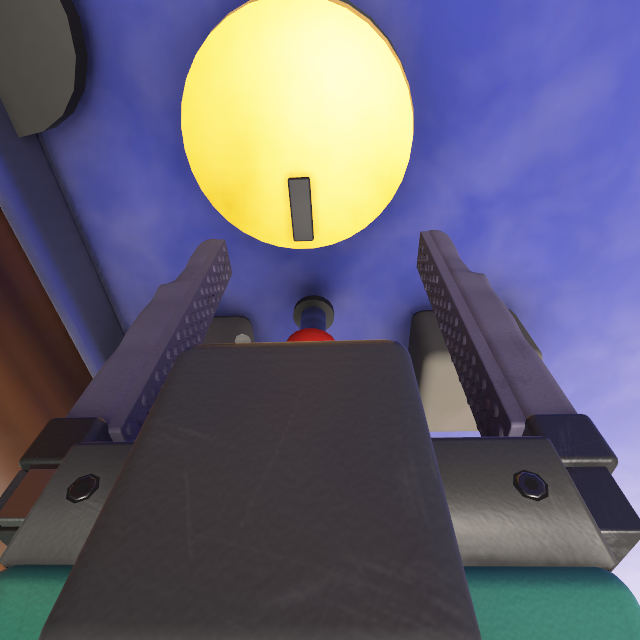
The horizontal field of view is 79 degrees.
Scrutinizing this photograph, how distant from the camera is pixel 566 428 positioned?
7.4cm

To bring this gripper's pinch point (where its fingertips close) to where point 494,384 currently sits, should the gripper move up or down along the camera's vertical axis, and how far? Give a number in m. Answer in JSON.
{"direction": "down", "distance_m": 0.043}

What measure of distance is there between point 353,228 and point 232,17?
0.312 feet

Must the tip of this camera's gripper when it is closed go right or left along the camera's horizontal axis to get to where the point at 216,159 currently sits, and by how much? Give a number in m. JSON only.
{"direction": "left", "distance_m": 0.046}

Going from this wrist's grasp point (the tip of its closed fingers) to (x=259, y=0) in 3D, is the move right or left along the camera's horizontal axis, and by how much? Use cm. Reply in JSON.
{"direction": "left", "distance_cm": 2.3}

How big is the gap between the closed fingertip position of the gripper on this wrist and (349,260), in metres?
0.083

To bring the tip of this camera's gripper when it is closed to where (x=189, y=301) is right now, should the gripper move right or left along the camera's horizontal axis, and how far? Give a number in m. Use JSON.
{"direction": "left", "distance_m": 0.043}

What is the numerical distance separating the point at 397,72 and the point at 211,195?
95 mm

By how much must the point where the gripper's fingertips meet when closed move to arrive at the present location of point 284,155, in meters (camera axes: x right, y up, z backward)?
(-0.016, 0.043, -0.001)

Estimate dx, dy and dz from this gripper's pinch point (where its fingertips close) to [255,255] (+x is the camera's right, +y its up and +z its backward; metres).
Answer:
(-0.042, 0.012, -0.080)

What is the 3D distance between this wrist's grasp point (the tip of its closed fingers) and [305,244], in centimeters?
3.1

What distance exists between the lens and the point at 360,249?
24.2 cm

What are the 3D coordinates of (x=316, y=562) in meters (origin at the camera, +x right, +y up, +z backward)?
(0.000, -0.018, -0.029)

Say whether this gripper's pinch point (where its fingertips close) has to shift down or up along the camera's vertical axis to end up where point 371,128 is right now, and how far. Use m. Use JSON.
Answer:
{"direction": "up", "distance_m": 0.051}

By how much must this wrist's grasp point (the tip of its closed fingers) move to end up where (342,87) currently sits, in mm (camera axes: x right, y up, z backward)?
(8, 63, 14)

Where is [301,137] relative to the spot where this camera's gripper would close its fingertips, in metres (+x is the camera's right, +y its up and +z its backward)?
(-0.009, 0.048, 0.003)

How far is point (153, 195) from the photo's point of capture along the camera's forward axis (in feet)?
0.741

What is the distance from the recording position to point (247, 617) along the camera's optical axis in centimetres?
2.7

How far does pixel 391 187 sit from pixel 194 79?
93 millimetres

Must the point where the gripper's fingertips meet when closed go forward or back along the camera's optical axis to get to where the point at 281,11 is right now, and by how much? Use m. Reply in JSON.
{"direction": "back", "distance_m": 0.025}
